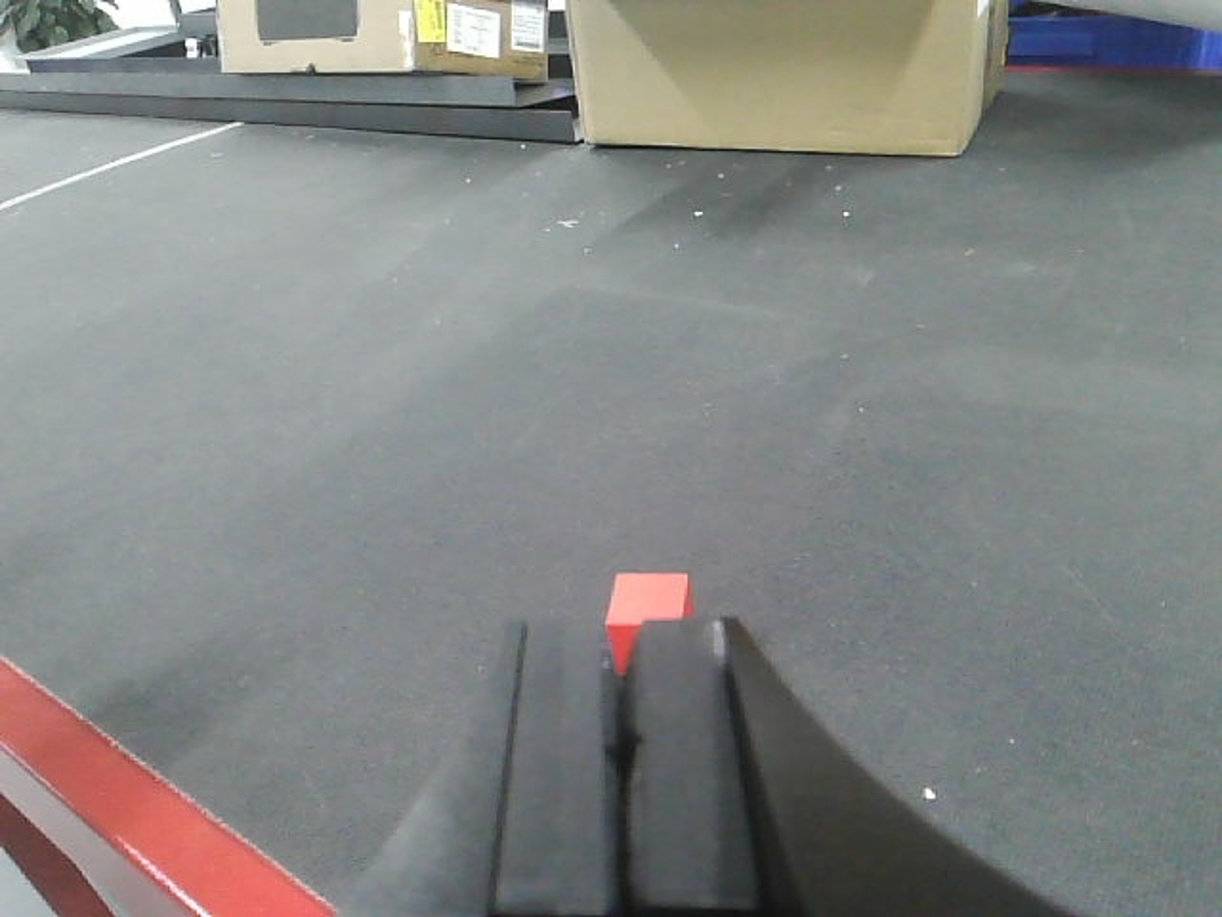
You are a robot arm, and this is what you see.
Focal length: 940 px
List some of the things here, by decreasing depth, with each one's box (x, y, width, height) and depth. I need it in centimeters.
blue plastic bin: [1010, 15, 212, 54], 116.7 cm
cardboard box: [567, 0, 441, 155], 94.6 cm
red block: [605, 573, 90, 103], 33.5 cm

